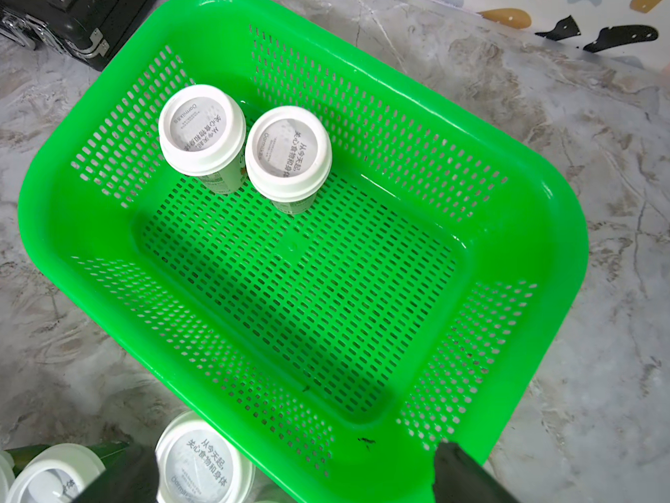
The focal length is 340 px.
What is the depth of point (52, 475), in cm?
24.3
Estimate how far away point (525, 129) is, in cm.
34.1
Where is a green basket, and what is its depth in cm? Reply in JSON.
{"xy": [350, 329], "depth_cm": 31.1}
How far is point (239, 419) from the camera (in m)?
0.217
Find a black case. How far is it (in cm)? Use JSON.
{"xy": [77, 10], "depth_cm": 33.8}
